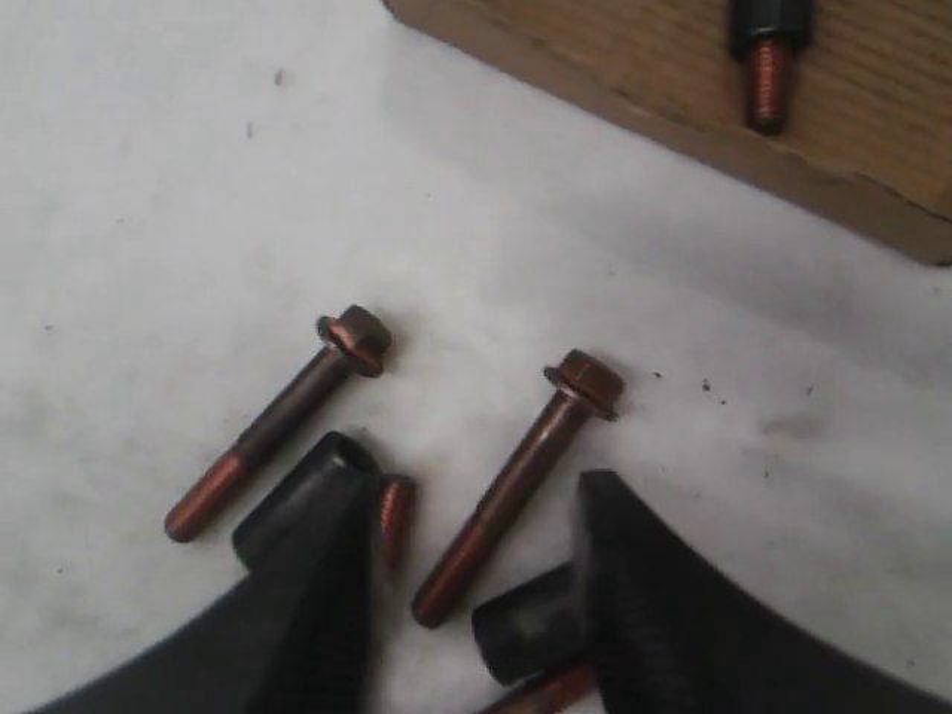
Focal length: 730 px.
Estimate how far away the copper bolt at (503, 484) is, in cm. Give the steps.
True size ~ 6.4 cm
Opposite edges: (433, 568), (604, 365)
Size in pixels = sqrt((604 - 433)**2 + (568 - 365)**2) = 265 px
Distance = focal length * true size / size in pixels = 730 * 6.4 / 265 = 17.6 cm
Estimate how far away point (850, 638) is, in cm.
16.5
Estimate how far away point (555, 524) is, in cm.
17.7
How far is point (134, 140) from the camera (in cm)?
20.2
